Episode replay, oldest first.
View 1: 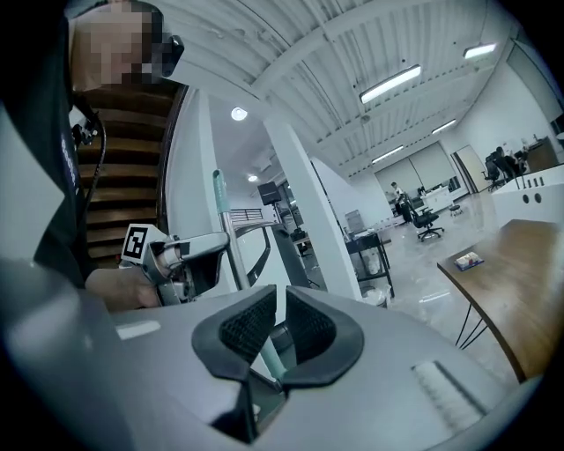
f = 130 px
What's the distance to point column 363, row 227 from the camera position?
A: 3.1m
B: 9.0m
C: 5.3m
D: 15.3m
C
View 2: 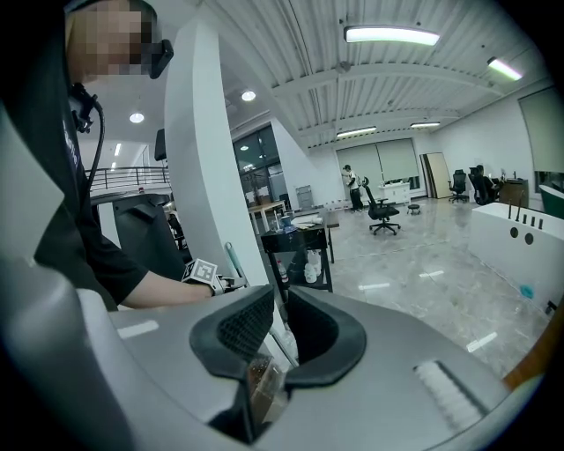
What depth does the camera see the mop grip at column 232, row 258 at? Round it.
0.4m.
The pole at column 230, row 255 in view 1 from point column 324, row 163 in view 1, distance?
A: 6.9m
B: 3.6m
B
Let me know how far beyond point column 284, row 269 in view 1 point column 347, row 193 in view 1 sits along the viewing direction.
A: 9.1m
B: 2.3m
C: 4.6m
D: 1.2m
C
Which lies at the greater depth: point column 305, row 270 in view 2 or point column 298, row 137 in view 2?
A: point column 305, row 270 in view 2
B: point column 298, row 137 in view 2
B
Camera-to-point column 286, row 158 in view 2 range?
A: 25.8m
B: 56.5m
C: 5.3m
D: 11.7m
C
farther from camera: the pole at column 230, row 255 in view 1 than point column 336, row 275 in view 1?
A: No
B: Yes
A
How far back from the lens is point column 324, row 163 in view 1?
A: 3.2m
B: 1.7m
A
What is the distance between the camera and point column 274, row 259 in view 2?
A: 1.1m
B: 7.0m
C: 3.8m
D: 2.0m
A
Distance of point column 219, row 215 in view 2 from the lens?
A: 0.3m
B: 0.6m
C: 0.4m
C
